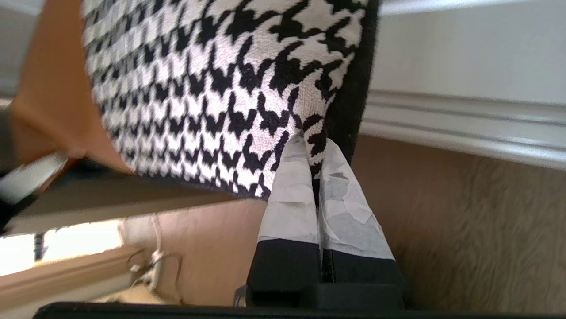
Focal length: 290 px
### Could you estimate how much farther the spot at (166, 234) is from the camera than the spot at (492, 56)?
104.6 centimeters

### Could you estimate how much farther the spot at (68, 293) is from the camera than the spot at (509, 157)?
98.7 centimeters

### Could you estimate how much farther the spot at (447, 225) is from the camera than the spot at (512, 70)?
15.8 centimeters

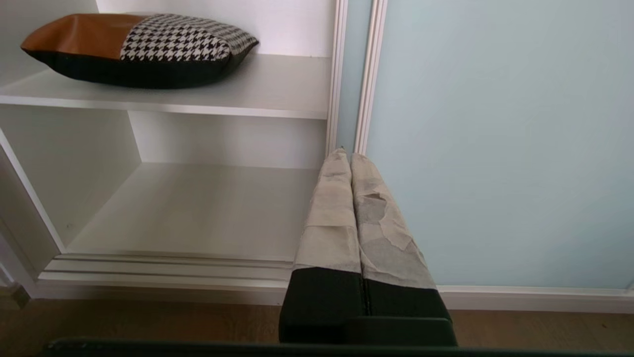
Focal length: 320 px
### Could you estimate how much farther the spot at (265, 328) is from the camera than the spot at (453, 130)?
22.3 centimeters

### Could you estimate how much farther the spot at (106, 134) is from the camera than the spot at (608, 132)?
42.4 centimeters

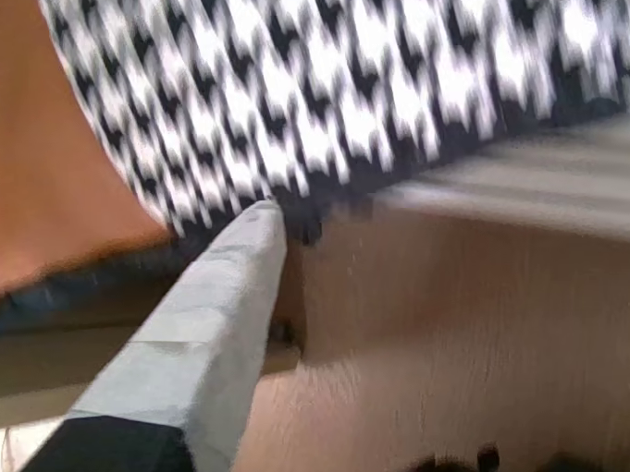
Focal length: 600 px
### Could you estimate how much farther the spot at (253, 450) is from the camera than the spot at (452, 386)?
35.2 centimeters

### Could you estimate how much farther the spot at (417, 301) is from the camera than the spot at (552, 320)?
13.5 centimeters

